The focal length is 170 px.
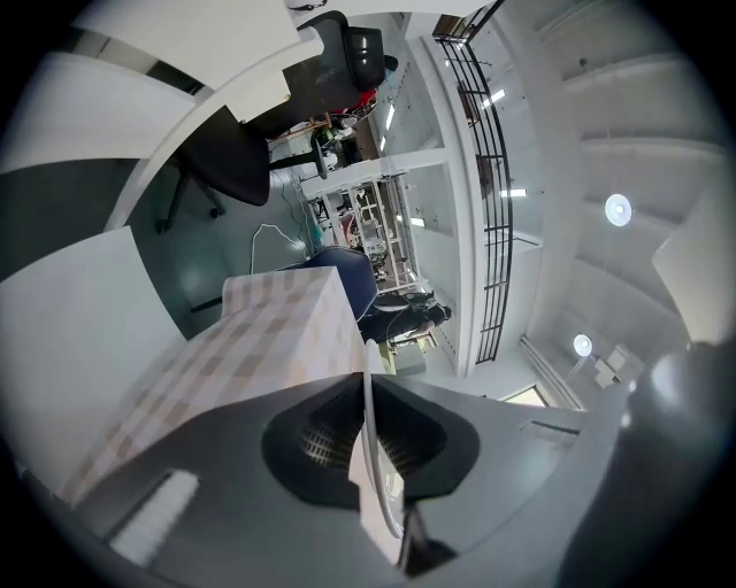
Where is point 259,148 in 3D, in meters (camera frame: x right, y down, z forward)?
(-0.512, -0.669, 0.601)

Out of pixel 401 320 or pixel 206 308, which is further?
pixel 401 320

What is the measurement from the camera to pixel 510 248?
2940 mm

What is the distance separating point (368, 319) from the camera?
6.860 ft

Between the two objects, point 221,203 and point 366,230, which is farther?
point 366,230

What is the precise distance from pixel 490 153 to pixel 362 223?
263.2 centimetres

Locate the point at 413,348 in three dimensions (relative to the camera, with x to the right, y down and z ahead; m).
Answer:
(1.374, 1.776, 5.082)

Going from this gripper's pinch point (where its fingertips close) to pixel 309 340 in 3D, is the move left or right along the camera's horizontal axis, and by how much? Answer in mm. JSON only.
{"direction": "left", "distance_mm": 77}

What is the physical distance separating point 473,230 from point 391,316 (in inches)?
82.39

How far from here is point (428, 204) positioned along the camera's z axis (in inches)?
137.21

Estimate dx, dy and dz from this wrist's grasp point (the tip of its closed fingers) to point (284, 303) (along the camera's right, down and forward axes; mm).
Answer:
(-143, -32, 155)

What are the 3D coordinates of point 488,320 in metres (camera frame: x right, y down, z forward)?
(2.889, 0.736, 3.695)

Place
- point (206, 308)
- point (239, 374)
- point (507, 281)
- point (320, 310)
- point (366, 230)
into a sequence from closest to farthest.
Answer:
point (239, 374) → point (320, 310) → point (206, 308) → point (366, 230) → point (507, 281)

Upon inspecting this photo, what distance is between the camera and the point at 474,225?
255.3 centimetres

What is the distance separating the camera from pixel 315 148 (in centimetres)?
64.3

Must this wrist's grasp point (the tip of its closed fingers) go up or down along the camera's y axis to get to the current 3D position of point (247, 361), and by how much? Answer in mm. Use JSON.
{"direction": "down", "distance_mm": 22}

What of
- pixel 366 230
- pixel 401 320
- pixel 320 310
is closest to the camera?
pixel 320 310

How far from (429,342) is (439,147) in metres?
5.131

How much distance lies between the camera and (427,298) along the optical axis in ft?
6.635

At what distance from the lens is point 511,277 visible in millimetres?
3233

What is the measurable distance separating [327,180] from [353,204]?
1.748ft

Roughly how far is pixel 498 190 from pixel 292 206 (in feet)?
11.493

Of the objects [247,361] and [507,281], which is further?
[507,281]

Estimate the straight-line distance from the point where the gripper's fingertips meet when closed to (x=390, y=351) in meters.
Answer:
2.031

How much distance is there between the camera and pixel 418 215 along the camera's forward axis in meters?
4.008

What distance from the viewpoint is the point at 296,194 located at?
2.196 m

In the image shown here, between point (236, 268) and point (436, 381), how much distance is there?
16.816ft
